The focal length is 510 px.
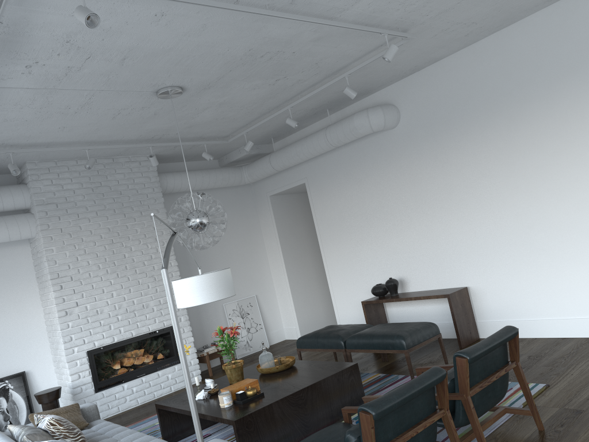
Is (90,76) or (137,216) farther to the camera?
(137,216)

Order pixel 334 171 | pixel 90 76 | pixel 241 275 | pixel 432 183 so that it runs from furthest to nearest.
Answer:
pixel 241 275 > pixel 334 171 > pixel 432 183 > pixel 90 76

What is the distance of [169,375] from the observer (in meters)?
6.74

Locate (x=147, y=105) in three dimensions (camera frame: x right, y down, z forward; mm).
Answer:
(-1474, -1162, 5116)

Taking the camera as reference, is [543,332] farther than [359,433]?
Yes

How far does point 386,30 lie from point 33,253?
4998 mm

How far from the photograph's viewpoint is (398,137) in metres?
6.42

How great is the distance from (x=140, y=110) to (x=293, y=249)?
4.14m

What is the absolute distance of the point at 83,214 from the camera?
6.41 m

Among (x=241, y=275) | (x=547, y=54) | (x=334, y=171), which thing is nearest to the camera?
(x=547, y=54)

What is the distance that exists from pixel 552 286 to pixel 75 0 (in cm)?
494

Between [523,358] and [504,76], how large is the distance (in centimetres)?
285

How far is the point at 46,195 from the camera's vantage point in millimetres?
6176

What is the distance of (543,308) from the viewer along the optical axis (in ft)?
17.5

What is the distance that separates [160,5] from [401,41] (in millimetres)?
2406

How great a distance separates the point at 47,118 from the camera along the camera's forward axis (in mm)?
4853

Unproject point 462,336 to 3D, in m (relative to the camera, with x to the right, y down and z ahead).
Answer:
(1.87, 1.29, 5.69)

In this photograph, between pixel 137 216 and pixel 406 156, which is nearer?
pixel 406 156

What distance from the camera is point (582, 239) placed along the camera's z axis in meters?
4.96

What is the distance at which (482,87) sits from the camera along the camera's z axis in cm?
551

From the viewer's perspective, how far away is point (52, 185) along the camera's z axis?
6259 mm

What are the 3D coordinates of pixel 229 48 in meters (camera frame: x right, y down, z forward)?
(-0.54, -1.42, 4.21)

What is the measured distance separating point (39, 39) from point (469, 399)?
353cm
